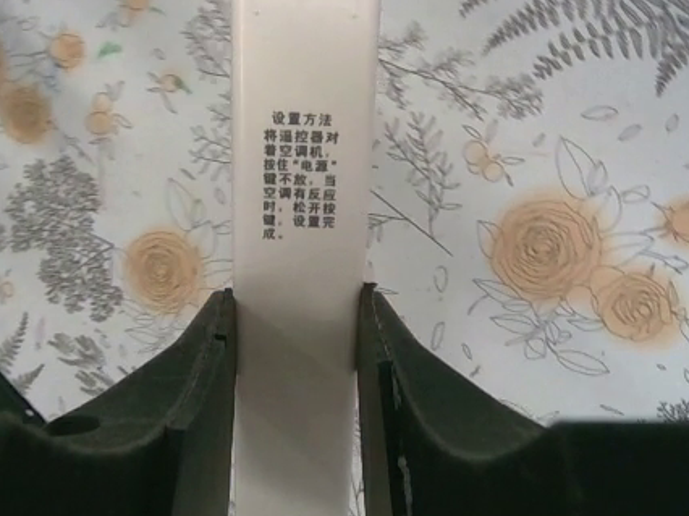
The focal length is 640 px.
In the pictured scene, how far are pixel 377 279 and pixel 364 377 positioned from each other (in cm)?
16.6

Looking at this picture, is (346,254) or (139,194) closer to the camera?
(346,254)

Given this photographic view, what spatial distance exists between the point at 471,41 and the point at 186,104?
12.8 cm

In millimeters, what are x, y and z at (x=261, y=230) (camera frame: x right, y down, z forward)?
(-17, -6, 132)

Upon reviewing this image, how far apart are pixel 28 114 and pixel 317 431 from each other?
0.242 metres

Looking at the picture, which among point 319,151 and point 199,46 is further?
point 199,46

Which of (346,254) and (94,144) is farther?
(94,144)

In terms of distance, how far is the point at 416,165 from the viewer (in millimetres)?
267

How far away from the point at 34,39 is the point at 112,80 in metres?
0.047

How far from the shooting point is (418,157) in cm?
26.7

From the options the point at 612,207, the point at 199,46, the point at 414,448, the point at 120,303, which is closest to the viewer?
the point at 414,448

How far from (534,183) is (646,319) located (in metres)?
0.069

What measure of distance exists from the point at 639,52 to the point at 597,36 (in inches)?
0.65

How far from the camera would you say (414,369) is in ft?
0.320

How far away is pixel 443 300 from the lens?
0.896 feet

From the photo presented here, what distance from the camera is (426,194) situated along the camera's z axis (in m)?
0.268

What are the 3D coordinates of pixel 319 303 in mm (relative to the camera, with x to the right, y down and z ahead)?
(-6, 10, 138)

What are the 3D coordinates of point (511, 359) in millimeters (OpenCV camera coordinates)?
(69, 42, 271)

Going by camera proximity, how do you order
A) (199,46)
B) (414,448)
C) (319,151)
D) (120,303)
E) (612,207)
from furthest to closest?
(120,303)
(199,46)
(612,207)
(319,151)
(414,448)

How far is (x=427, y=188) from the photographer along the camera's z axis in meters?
0.268

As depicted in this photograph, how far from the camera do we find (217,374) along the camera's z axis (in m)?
0.096

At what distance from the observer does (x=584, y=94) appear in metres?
0.250

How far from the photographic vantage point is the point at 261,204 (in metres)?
0.130
